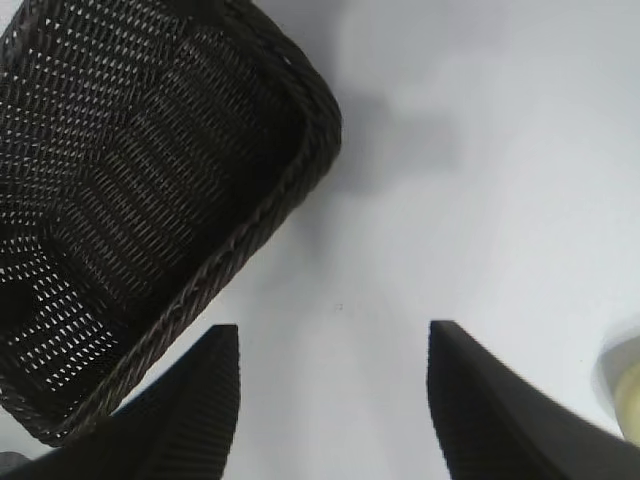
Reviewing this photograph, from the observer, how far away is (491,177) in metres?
0.294

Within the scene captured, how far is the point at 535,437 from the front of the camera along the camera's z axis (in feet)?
0.236

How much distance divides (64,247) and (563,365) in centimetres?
33.2

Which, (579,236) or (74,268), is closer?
(579,236)

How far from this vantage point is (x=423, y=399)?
0.308 metres

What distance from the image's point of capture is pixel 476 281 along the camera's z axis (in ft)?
0.976

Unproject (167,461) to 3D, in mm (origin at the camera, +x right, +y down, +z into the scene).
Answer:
(-22, 32, 72)

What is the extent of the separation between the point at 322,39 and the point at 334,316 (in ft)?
0.578

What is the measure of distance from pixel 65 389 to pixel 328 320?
169 mm

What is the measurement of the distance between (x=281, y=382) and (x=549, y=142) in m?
0.219

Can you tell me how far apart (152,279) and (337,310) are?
0.418 ft

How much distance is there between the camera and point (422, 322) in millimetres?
307

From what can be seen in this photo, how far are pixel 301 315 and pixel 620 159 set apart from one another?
0.203 metres

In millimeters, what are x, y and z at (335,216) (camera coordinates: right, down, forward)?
(8, -7, 324)

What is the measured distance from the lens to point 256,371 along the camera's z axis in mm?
344

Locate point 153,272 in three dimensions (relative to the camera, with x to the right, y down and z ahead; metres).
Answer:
(-0.114, 0.030, 0.346)

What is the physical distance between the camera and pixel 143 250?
348mm

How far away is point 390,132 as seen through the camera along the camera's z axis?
12.27 inches

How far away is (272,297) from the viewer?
1.111 ft
